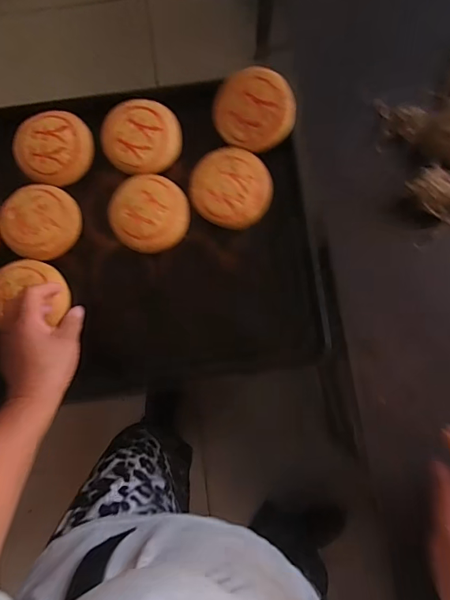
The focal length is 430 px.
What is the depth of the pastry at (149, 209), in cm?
54.9
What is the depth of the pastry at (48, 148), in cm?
56.3
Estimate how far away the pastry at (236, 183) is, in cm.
55.4
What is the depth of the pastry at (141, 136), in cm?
56.3
